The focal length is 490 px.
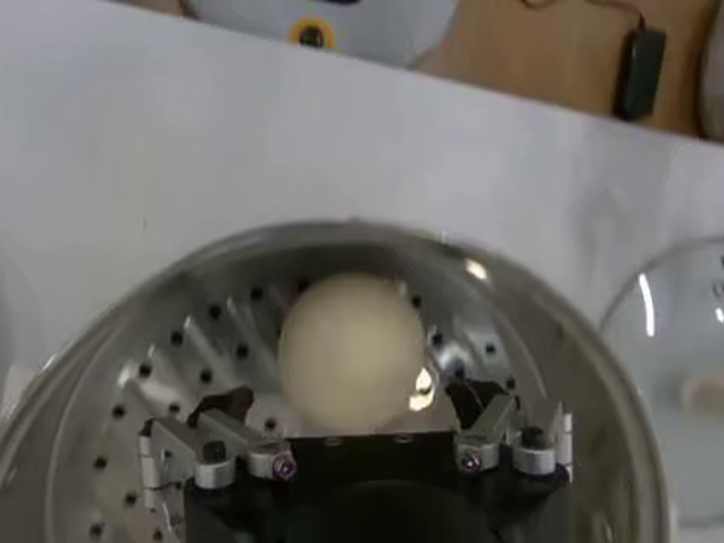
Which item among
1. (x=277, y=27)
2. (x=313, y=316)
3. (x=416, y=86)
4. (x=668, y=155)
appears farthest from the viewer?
(x=277, y=27)

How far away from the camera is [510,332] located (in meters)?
0.280

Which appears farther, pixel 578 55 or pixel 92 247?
pixel 578 55

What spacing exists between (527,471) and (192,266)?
15.0cm

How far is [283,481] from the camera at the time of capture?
143 mm

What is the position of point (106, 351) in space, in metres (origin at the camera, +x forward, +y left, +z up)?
(0.221, 0.122, -0.038)

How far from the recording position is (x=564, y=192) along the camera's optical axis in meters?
0.457

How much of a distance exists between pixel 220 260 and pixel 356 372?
0.080m

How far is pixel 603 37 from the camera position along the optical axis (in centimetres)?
126.0

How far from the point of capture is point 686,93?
4.359 ft

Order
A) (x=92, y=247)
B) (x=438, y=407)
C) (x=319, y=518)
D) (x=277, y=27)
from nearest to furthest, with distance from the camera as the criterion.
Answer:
1. (x=319, y=518)
2. (x=438, y=407)
3. (x=92, y=247)
4. (x=277, y=27)

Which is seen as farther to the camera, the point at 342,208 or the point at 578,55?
the point at 578,55

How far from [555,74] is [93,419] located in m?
1.299

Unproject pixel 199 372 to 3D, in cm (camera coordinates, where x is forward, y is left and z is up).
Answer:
(24.4, 8.4, -5.2)

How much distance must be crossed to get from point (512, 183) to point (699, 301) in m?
0.224

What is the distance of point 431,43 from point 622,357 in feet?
2.283

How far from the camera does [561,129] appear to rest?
450mm

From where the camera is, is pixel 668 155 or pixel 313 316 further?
pixel 668 155

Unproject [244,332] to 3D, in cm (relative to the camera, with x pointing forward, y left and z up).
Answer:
(24.8, 6.1, -3.2)

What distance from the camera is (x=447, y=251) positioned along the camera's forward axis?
0.195m

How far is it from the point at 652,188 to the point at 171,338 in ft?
1.492

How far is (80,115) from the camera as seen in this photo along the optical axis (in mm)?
346

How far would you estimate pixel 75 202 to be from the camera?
0.352m
